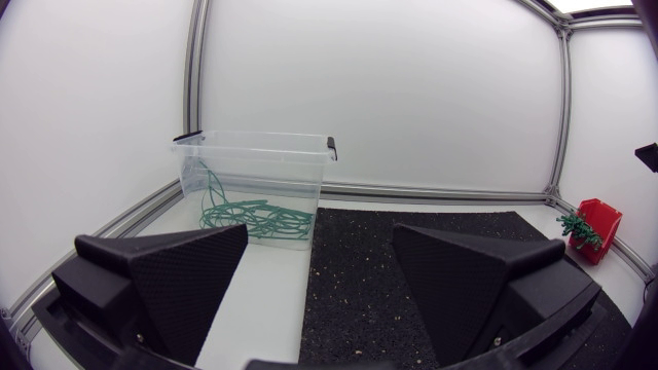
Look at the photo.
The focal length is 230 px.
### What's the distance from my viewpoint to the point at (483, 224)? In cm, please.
about 46.0 centimetres

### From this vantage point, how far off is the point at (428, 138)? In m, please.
about 0.608 metres

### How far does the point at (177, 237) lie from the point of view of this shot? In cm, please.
about 6.1 centimetres

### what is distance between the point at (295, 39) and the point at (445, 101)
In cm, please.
about 45.0 centimetres

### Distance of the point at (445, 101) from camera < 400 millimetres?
no

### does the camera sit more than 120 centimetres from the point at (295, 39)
no

